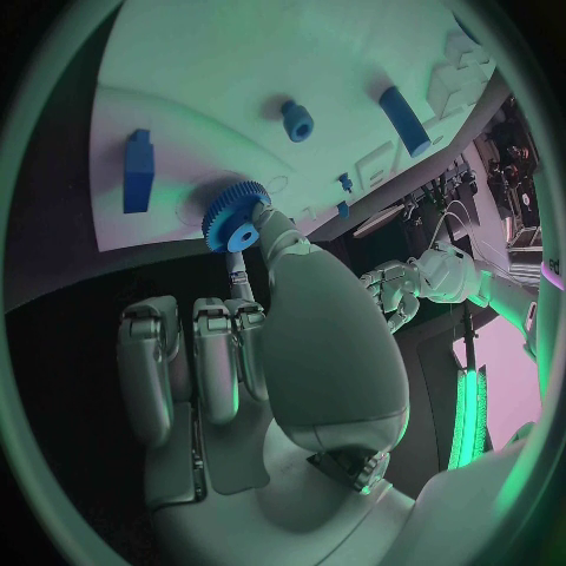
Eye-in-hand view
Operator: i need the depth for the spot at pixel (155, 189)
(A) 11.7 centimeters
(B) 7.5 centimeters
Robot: B
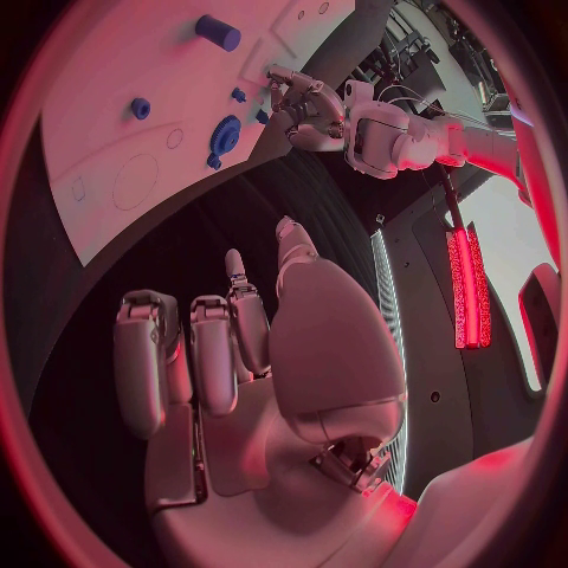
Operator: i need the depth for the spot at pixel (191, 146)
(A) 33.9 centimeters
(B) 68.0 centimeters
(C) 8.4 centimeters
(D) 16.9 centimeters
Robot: D
